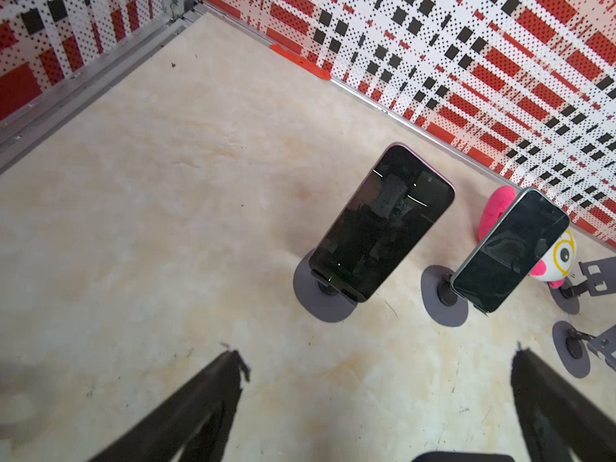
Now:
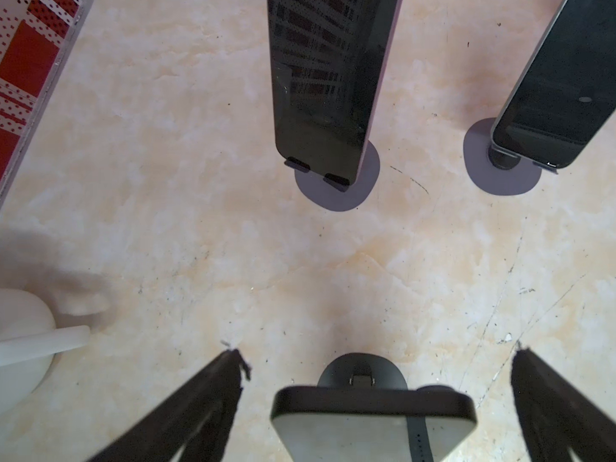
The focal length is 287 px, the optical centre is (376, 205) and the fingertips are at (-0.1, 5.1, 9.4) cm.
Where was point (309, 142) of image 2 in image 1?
[341, 263]
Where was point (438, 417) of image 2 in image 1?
out of view
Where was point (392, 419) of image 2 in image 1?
out of view
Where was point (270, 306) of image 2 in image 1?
[251, 419]
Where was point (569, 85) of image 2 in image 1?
[500, 260]
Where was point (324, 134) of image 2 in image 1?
[359, 259]
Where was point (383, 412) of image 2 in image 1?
out of view
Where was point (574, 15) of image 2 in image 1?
[506, 224]
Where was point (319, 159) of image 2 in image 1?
[340, 276]
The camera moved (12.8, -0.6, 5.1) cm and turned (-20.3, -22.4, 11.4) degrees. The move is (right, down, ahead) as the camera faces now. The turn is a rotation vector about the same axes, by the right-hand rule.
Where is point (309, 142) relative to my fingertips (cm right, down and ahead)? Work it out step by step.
Same point in image 1: (341, 263)
Lens distortion: small
Without the rotation = (341, 263) rotated by (20.3, 22.4, -11.4) degrees = (458, 154)
Disparity in x = 458 - 309 = 149 px
Pixels from centre = 458 - 376 = 82 px
Depth = (focal length * move right - pixels from centre * move ahead) / disparity = (287 * 12.8 - 82 * 5.1) / 149 = (3673.6 - 418.2) / 149 = 3255.4 / 149 = 21.8 cm
Right of the camera: about -5.1 cm
Down from the camera: about -4.4 cm
From the fingertips = (right, down, depth) - fingertips = (-5.1, -4.4, 21.8) - (-0.1, 5.1, 9.4) = (-5.0, -9.5, 12.4) cm
Would the fingertips close on that exact spot? no
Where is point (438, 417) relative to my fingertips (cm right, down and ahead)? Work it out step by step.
Same point in image 1: out of view, so can't triangulate
Estimated depth: about 9.1 cm
Right of the camera: about 2.0 cm
Down from the camera: about 6.3 cm
From the fingertips = (right, down, depth) - fingertips = (2.0, 6.3, 9.1) - (-0.1, 5.1, 9.4) = (2.1, 1.2, -0.3) cm
Would the fingertips close on that exact spot? maybe
